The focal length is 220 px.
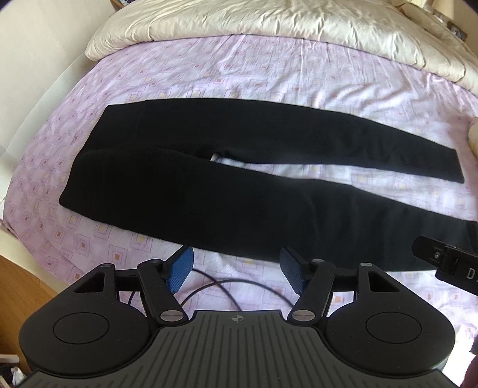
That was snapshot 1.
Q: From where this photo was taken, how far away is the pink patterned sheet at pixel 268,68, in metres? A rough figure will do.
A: 0.48
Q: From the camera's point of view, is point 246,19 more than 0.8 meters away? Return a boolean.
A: false
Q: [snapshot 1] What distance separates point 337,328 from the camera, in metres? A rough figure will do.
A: 0.05
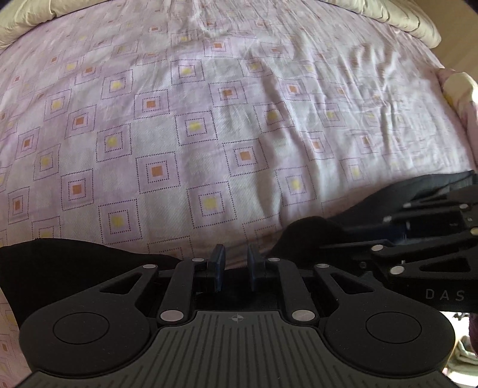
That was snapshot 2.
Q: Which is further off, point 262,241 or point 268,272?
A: point 262,241
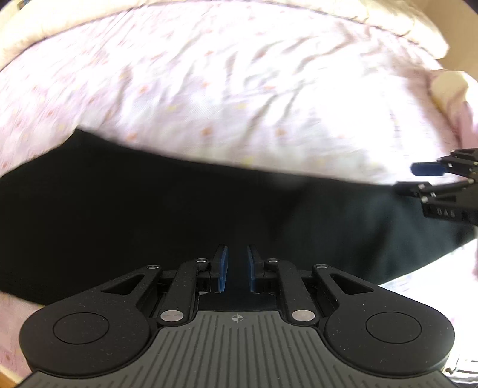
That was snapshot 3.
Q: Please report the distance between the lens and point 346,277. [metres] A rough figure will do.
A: 0.08
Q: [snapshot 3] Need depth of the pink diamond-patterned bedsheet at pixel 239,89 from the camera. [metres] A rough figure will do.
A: 0.27
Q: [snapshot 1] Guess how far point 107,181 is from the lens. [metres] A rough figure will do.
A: 0.36
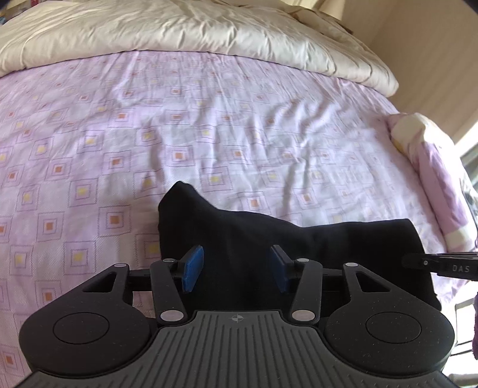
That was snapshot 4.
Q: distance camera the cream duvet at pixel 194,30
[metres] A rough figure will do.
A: 0.43
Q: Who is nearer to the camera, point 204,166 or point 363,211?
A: point 204,166
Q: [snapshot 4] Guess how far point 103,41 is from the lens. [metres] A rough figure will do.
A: 0.35
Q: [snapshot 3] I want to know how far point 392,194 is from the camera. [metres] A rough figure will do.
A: 0.23
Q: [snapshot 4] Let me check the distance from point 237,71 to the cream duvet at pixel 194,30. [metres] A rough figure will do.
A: 0.16
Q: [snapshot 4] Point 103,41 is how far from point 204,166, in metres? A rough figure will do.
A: 0.44
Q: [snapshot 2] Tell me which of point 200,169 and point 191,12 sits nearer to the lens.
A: point 200,169
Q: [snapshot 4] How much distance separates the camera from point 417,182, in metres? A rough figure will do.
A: 0.48
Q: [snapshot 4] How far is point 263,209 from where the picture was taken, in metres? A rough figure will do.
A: 0.29
